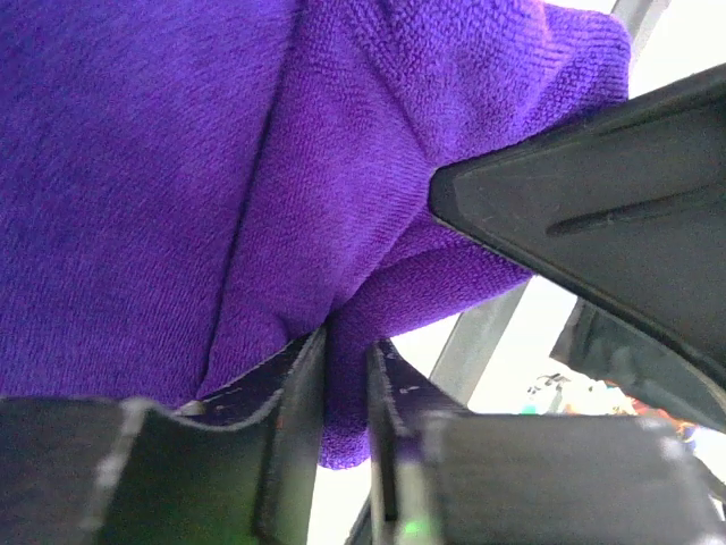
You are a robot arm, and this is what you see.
Kindly provide the distance between point column 94, row 179 and point column 17, row 208.
A. 1.3 cm
B. 2.8 cm
A.

How far back from the lens is point column 94, row 179?
A. 32.0 cm
B. 4.1 cm
C. 8.2 cm
D. 16.2 cm
C.

Estimate the distance between the camera and point column 356, row 522.
A. 31.0 cm
B. 17.7 cm
A.

Which lies at the greater depth: point column 17, row 208 or point column 441, row 150?
A. point column 441, row 150
B. point column 17, row 208
A.

